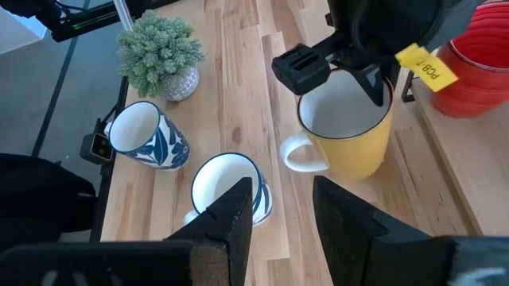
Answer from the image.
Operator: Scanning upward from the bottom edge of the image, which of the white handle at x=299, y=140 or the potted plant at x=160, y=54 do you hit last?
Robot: the potted plant
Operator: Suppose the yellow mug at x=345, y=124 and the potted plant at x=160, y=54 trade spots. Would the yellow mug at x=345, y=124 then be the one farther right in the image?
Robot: no
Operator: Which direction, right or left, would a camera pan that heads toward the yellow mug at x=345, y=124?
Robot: right
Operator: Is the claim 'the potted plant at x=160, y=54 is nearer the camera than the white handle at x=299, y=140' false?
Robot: yes
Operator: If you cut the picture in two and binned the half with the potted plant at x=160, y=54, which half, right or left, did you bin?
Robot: left
